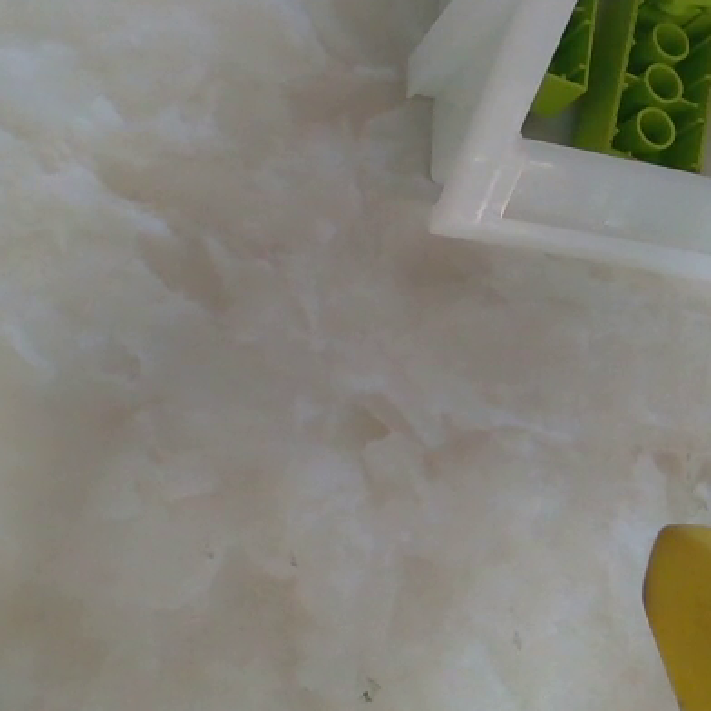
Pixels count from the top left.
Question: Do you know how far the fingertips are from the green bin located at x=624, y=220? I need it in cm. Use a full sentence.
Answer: The separation between the fingertips and the green bin located at x=624, y=220 measures 13.7cm.

